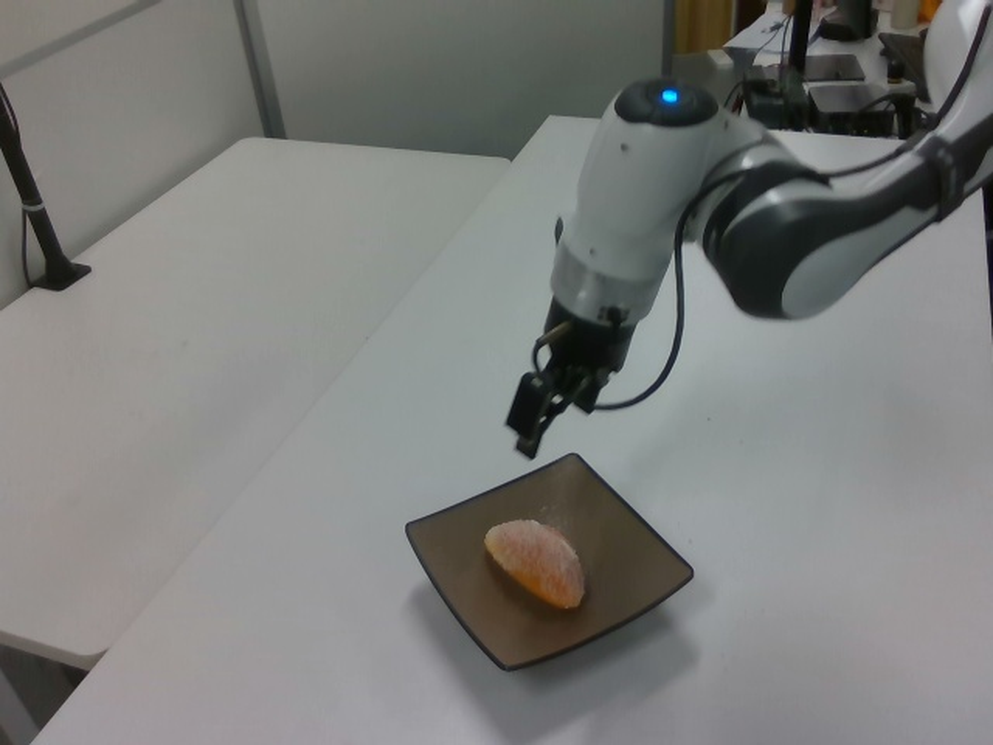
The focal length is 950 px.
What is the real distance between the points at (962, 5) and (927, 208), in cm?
16.0
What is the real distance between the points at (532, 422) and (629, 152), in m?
0.250
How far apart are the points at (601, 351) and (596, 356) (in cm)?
0.6
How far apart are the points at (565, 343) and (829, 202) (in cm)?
23.4
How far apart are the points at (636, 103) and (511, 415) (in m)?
0.284
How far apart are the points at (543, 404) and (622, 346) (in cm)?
8.1
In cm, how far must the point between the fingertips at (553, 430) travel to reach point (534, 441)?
5.6
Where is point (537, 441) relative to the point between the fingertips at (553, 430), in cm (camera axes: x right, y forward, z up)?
-1.7, -5.5, -0.6
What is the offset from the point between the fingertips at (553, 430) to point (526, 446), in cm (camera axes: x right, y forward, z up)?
-2.7, -5.3, -1.1
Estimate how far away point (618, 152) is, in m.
0.658
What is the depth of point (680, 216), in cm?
68.7
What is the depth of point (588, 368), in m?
0.788
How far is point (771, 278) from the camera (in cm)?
65.4
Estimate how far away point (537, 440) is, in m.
0.839
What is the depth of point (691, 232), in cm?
73.7
